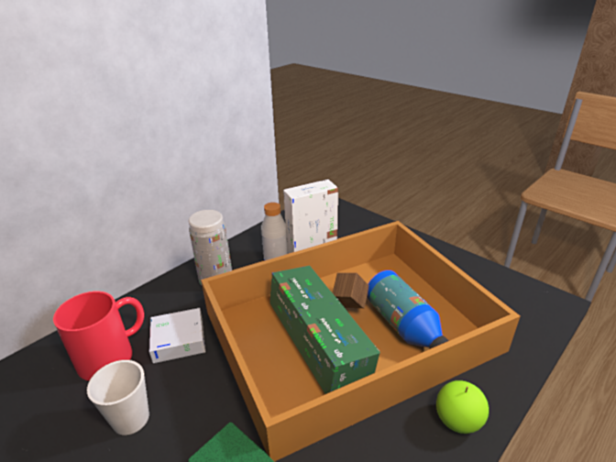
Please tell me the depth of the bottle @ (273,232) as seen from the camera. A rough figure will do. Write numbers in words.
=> eighty-one centimetres
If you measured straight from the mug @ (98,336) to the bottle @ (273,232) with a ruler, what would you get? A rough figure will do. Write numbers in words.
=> thirty-four centimetres
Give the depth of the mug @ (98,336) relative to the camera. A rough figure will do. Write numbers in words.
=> sixty-two centimetres
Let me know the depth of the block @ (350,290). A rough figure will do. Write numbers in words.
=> seventy centimetres
